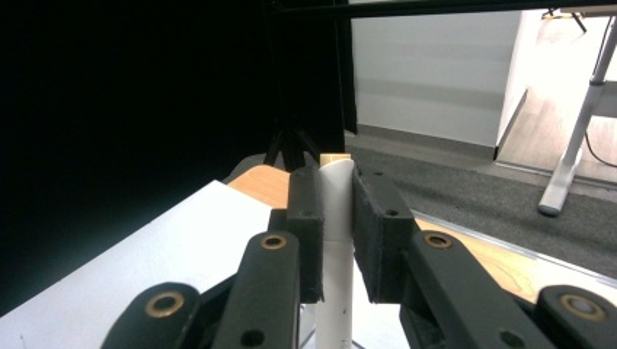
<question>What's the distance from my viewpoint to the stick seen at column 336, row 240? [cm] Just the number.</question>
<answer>10</answer>
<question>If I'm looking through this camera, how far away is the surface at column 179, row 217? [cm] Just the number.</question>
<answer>47</answer>
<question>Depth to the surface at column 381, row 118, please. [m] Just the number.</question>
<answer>1.78</answer>
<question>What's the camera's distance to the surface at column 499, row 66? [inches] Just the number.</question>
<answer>51</answer>
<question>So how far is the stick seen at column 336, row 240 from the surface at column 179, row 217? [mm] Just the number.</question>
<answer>426</answer>
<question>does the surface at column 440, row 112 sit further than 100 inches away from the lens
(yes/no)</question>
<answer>no</answer>
